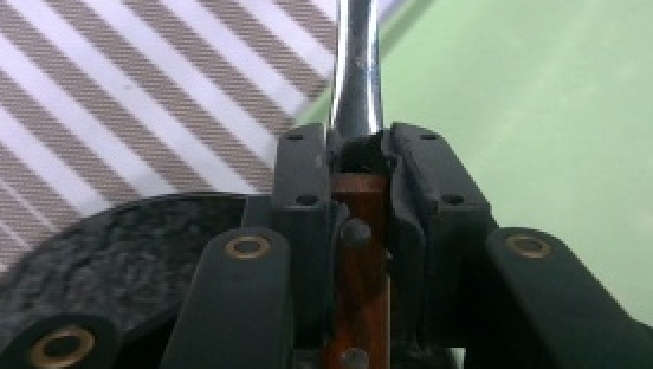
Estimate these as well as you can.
Query: Can you tell me whether the spot at column 57, row 27 or the wooden handle at column 358, row 332 is closer to the camera?
Result: the wooden handle at column 358, row 332
Query: How much is the distance from the wooden handle at column 358, row 332 to the spot at column 57, row 27? Report lengths in cm.
Result: 20.2 cm
Query: Find which of the spot at column 242, row 285 and the spot at column 644, row 95 lies farther from the camera.
Result: the spot at column 644, row 95
